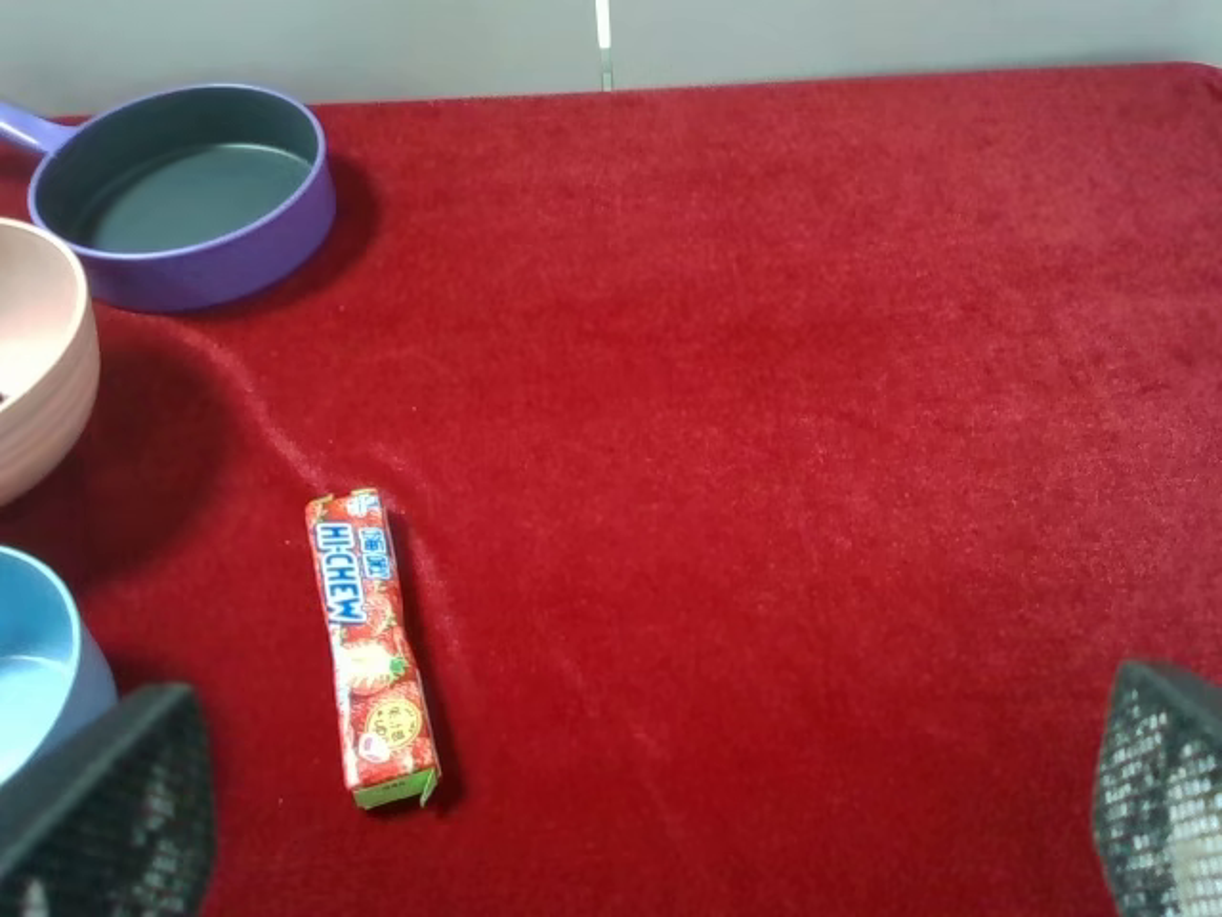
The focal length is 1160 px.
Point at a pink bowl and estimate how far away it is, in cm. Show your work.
Position in the image: (31, 295)
Endpoints: (49, 235), (49, 472)
Size in pixels = 472 - 235 = 237 px
Actual size ≈ 10.1 cm
Distance from the camera = focal length · actual size / size in pixels = 1160 · 10.1 / 237 = 49.4 cm
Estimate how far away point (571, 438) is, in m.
0.503
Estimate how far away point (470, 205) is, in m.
0.612
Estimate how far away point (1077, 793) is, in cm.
39.2
